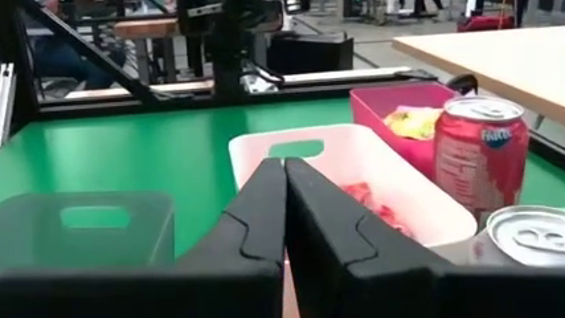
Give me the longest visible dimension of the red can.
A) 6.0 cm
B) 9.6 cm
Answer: B
